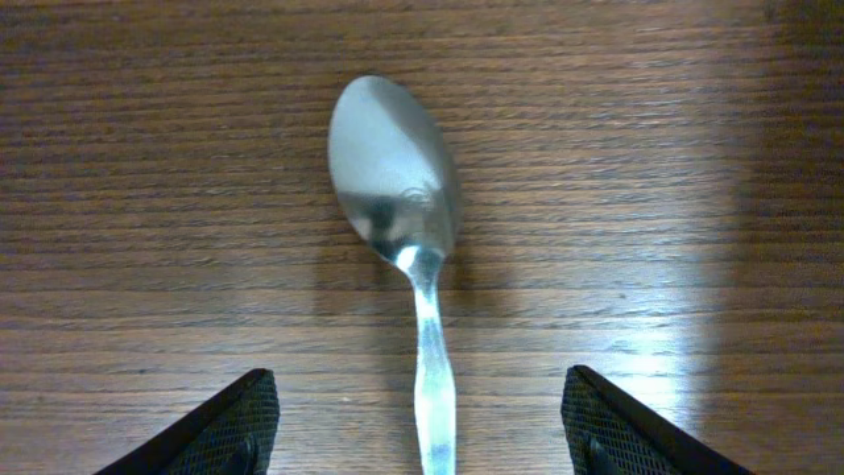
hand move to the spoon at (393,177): Left by 0.005m, up by 0.044m and forward by 0.017m
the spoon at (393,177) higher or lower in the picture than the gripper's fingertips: Higher
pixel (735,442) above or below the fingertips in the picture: Below
